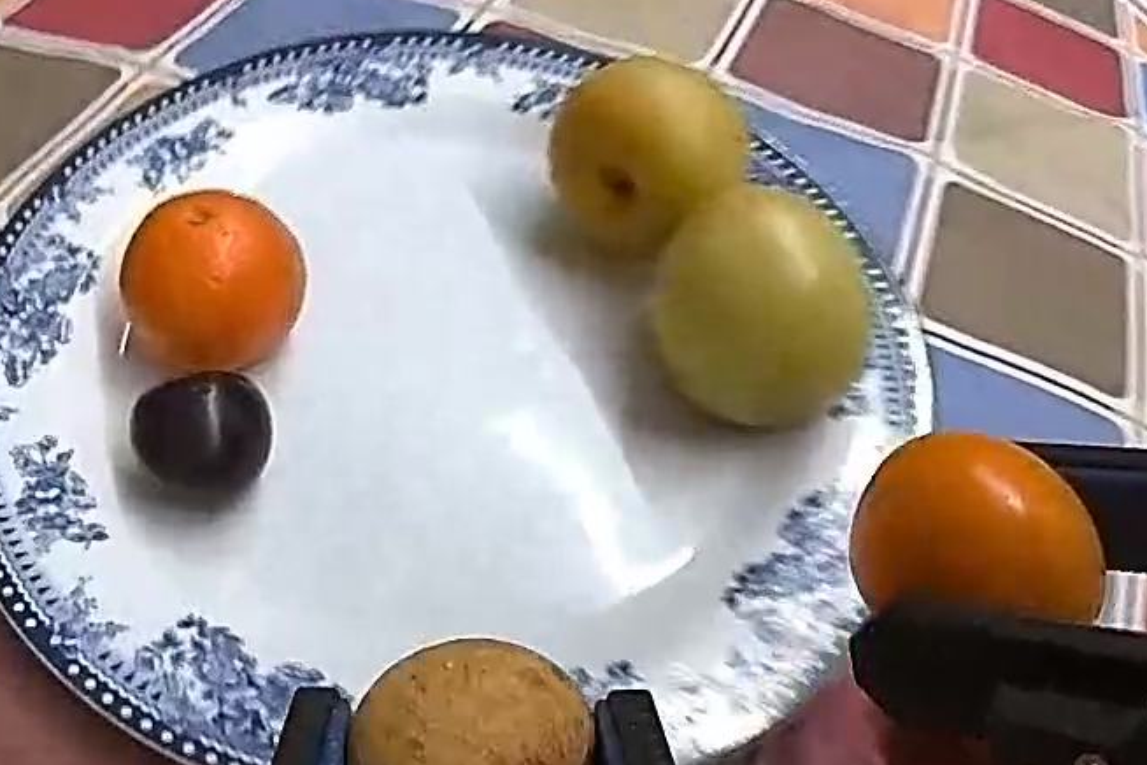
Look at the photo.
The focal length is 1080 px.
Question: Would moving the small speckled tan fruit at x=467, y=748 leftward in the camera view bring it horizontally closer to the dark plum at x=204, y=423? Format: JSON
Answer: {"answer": "yes"}

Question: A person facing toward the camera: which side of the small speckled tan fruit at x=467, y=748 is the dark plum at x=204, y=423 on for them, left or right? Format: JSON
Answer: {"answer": "right"}

